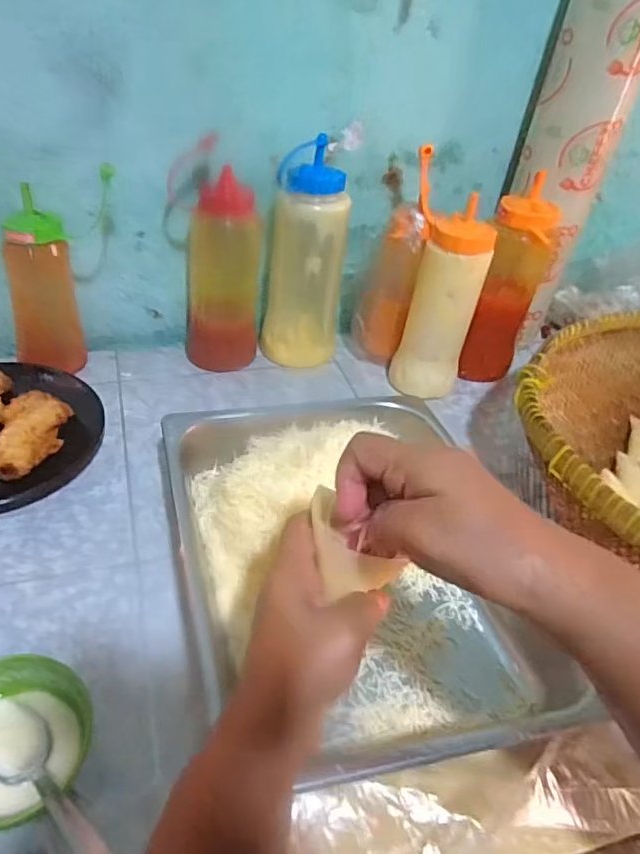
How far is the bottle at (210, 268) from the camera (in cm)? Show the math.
Opposite edges: (196, 144), (240, 370)
True size ~ 26.2 cm
Apparent size = sqrt((240 - 196)**2 + (370 - 144)**2) = 230 px
Focal length ~ 580 px
Depth = focal length * true size / apparent size = 580 * 26.2 / 230 = 66.1 cm
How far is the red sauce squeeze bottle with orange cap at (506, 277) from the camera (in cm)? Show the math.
Opposite edges: (540, 171), (488, 382)
True size ~ 24.4 cm
Apparent size = sqrt((540 - 488)**2 + (382 - 171)**2) = 217 px
Depth = focal length * true size / apparent size = 580 * 24.4 / 217 = 65.2 cm
